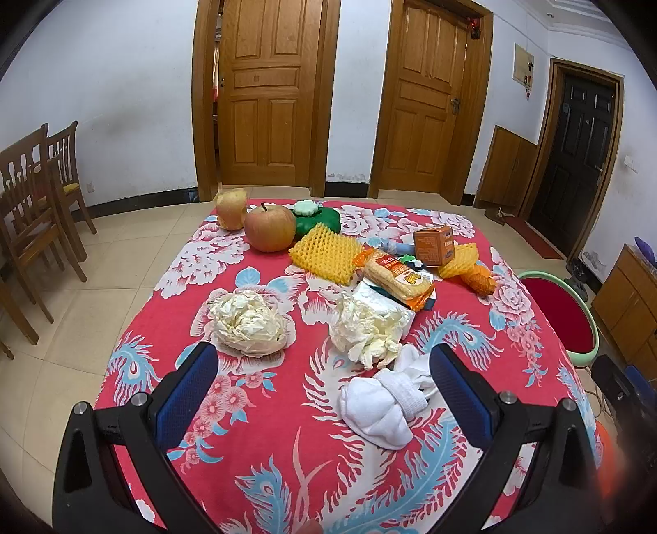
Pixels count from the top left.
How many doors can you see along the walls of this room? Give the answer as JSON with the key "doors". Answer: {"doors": 3}
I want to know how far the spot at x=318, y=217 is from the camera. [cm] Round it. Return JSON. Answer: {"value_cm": 39}
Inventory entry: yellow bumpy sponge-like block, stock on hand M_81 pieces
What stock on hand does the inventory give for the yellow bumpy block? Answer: The inventory lists M_81 pieces on hand.
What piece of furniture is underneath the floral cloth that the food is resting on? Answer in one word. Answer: Table
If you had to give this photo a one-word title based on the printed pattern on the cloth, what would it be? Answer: Floral
